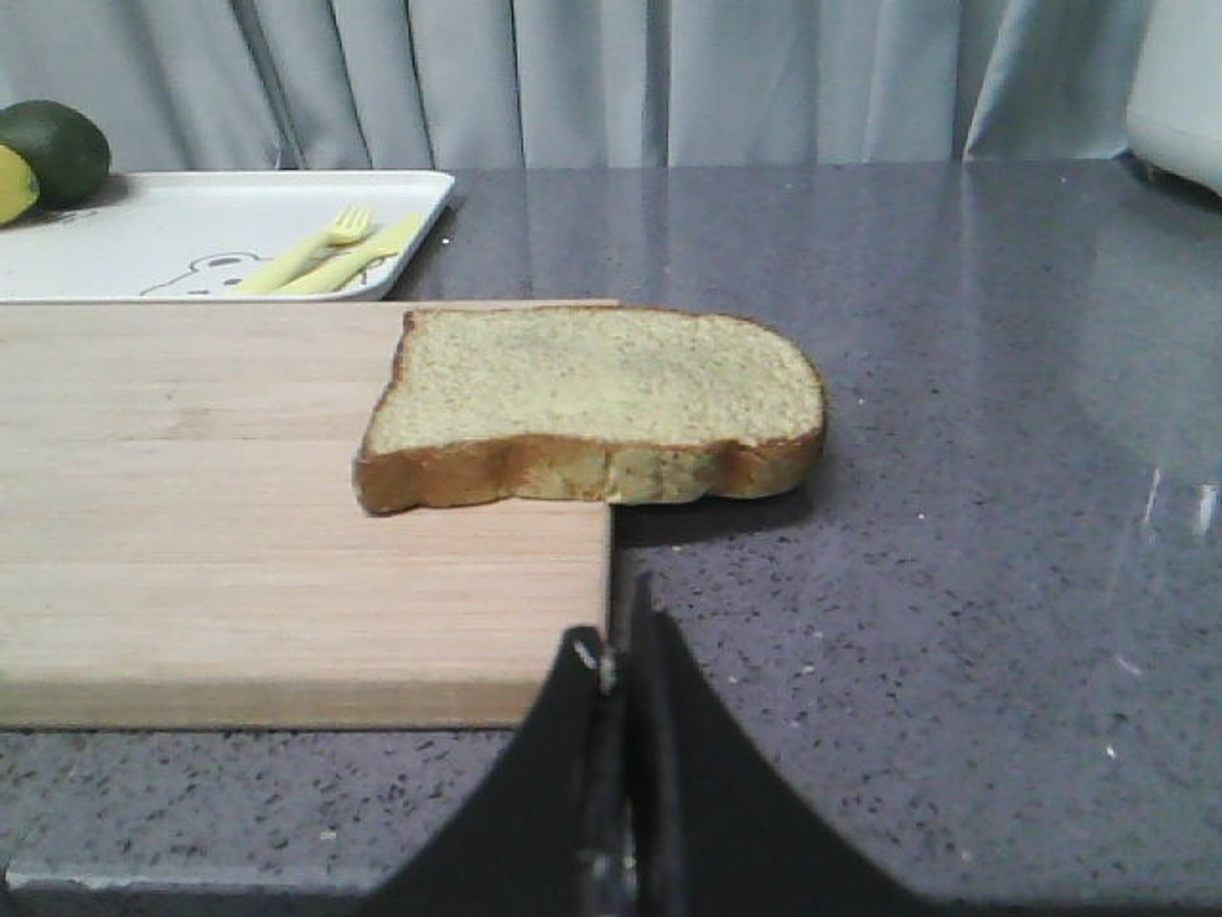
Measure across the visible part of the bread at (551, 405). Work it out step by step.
Actual size ≈ 14.0 cm
Edges: (372, 411), (823, 396)
Size in pixels = √((823 - 372)² + (411 - 396)²) = 451 px
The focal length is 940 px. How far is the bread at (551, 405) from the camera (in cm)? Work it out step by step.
Depth = focal length · actual size / size in pixels = 940 · 14.0 / 451 = 29.2 cm
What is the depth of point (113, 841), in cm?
18.8
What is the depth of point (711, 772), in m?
0.08
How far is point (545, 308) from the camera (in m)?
0.36
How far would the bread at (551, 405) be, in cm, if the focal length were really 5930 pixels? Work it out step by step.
Depth = focal length · actual size / size in pixels = 5930 · 14.0 / 451 = 184.1 cm
